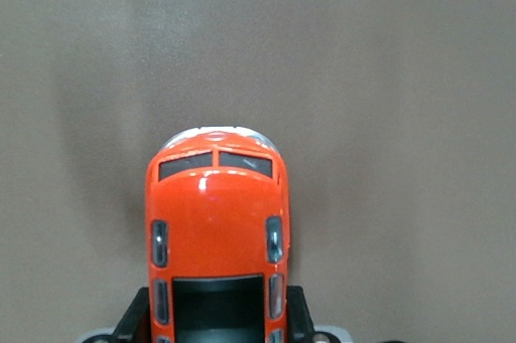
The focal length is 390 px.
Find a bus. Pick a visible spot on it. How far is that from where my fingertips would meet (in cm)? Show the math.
Where the fingertips would meet: pixel (221, 306), depth ≈ 16.4 cm
Bus: pixel (217, 202), depth ≈ 11.2 cm
Forward = object depth - fingertip depth = 11.2 - 16.4 = -5.2 cm
Right of the fingertips ≈ 0.2 cm
Down from the fingertips ≈ -5.0 cm
Total distance = √(forward² + right² + down²) = √((-5.2)² + 0.2² + (-5.0)²) = 7.2 cm
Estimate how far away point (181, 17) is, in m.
0.16
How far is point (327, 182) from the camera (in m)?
0.17
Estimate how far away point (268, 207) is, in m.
0.12
